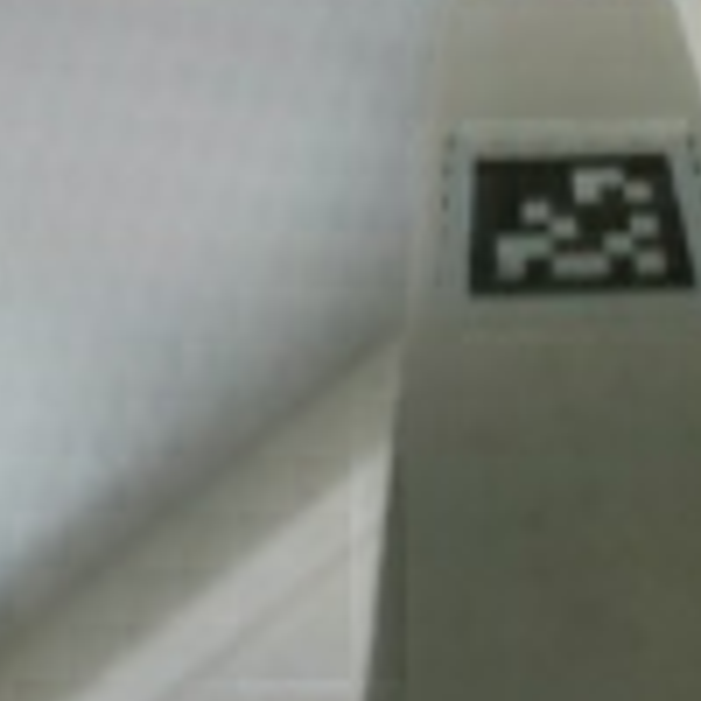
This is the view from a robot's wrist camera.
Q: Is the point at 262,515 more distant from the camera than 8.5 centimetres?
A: Yes
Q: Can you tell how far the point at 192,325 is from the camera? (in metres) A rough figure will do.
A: 0.21 metres
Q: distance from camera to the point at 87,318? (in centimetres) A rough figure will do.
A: 21 centimetres
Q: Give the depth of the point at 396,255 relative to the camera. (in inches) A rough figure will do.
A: 8 inches
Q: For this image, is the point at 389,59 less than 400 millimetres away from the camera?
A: Yes
